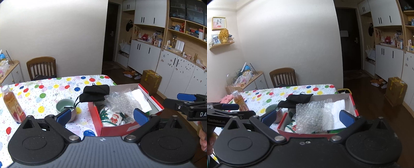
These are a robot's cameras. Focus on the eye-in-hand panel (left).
If I'm looking through this camera, how far away is the wooden chair near (42, 67)? Report lengths in inches. A rough figure will do.

44

Can you tell how much farther the camera is from the black face mask near (95, 93) than from the red box near (114, 129)? Report lengths in inches. A rough figure will do.

3

Compare the depth of the green cup near (63, 106) and the table near (42, 90); which is closer to the camera?

green cup

How long would a straight line from the table near (42, 90) to the black face mask near (95, 93) be? Report lengths in inches. A rough figure will do.

15

Report the depth value at the Santa-printed cloth near (112, 118). Report lengths in inches. A rough figure will do.

12

Estimate the distance from the camera to the spot at pixel (102, 25). Report lengths in inches. A rough figure will do.

46

